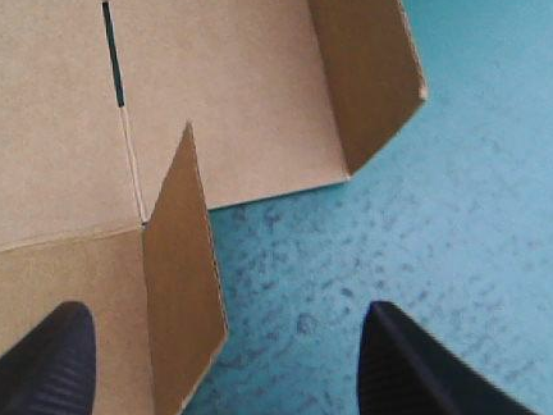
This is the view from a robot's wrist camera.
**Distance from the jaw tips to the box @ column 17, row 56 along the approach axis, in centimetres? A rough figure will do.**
about 23 centimetres

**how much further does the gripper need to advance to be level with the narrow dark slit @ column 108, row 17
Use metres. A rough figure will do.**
about 0.24 metres

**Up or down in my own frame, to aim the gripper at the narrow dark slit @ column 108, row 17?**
up

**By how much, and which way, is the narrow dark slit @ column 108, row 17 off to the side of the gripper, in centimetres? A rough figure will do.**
left: 6 centimetres

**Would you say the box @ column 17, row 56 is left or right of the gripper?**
left

